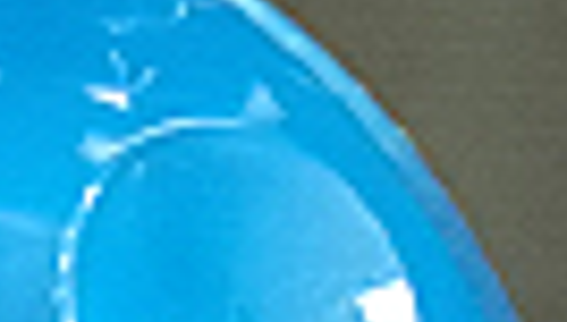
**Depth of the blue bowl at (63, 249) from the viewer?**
I'd say 0.190 metres.

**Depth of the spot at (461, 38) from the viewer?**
I'd say 0.430 metres.

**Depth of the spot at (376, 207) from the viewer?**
I'd say 0.150 metres.

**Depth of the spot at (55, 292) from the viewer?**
I'd say 0.192 metres.

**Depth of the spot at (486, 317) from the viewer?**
I'd say 0.103 metres.

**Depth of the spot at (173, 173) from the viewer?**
I'd say 0.175 metres.

